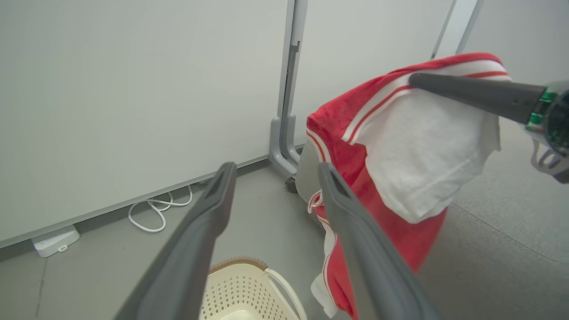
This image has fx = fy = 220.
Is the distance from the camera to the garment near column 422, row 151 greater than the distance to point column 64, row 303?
No
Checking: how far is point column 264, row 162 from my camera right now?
97.8 cm
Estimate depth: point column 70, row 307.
43.9 cm
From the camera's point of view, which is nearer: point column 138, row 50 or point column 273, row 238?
Point column 138, row 50
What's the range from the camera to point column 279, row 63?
71.7 cm
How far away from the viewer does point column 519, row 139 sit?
51.5 cm
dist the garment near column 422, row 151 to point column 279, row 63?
63.2 cm
